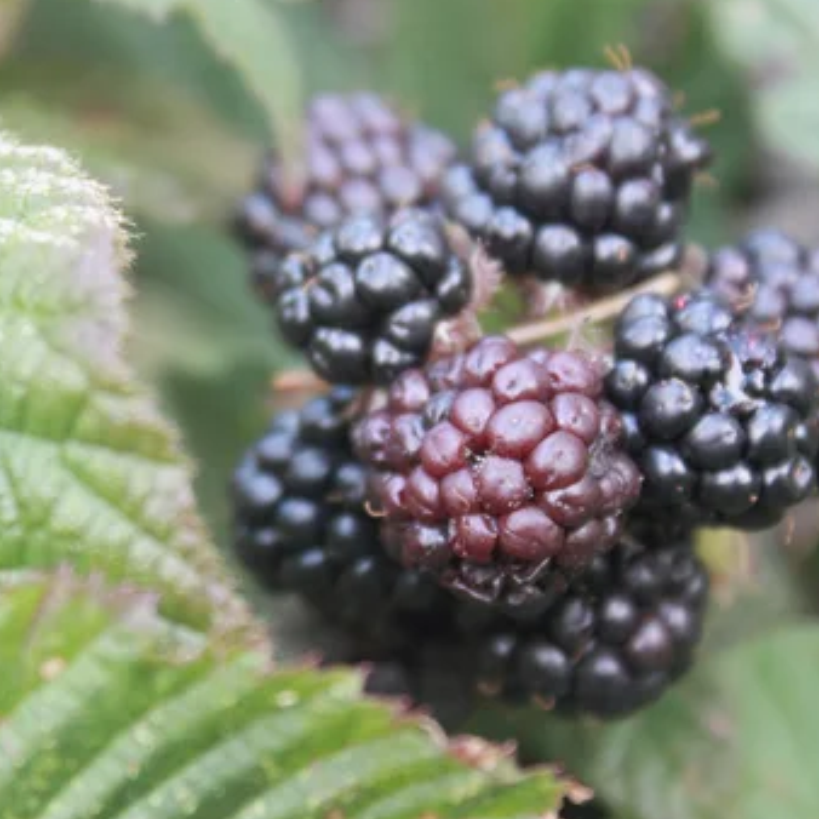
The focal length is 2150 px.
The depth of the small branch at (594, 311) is 13.3 centimetres.
